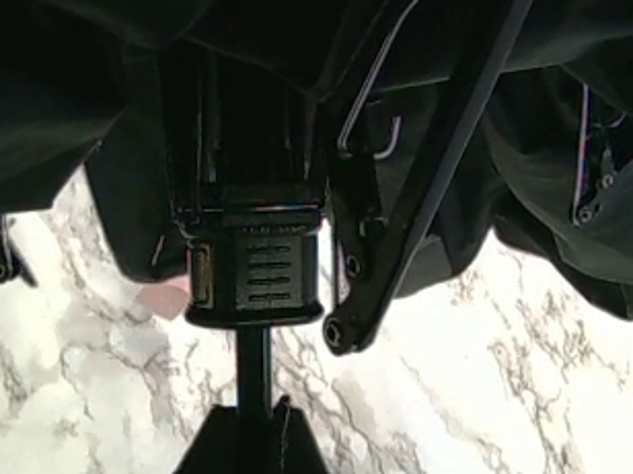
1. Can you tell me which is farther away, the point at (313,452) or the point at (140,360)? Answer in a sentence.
Given the point at (313,452) and the point at (140,360), the farther one from the lens is the point at (140,360).
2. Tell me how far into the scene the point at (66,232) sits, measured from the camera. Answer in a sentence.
From the lens, the point at (66,232) is about 624 millimeters away.
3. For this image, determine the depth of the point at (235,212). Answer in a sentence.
In this image, the depth of the point at (235,212) is roughly 115 millimeters.
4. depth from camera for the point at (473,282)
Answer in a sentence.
The point at (473,282) is at a depth of 675 millimeters.
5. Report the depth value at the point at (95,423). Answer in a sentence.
The depth of the point at (95,423) is 566 millimeters.
